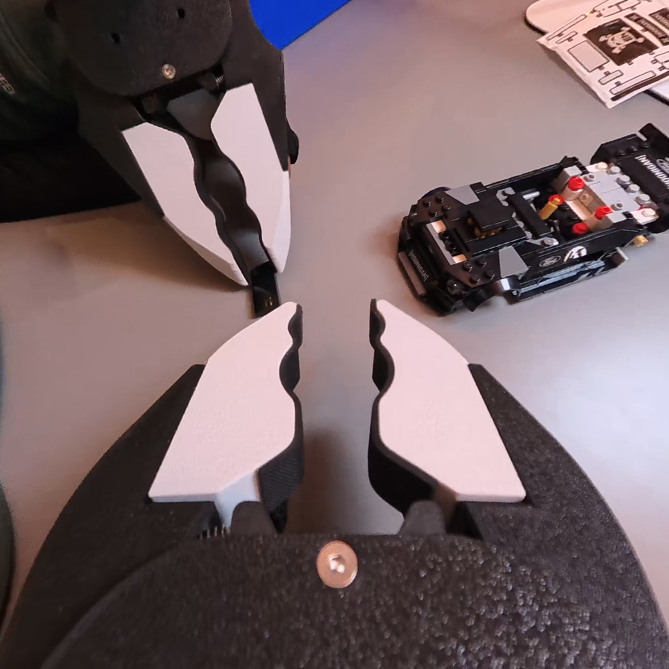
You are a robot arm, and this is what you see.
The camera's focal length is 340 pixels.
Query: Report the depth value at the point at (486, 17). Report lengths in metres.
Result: 0.319 metres
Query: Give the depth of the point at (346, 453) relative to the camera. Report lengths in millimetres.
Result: 167 millimetres
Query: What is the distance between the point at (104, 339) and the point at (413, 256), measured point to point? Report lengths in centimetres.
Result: 19.1 centimetres
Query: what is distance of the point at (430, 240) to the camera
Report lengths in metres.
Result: 0.186 metres
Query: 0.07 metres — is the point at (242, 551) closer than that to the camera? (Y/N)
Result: Y
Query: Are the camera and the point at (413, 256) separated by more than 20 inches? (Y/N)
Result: N
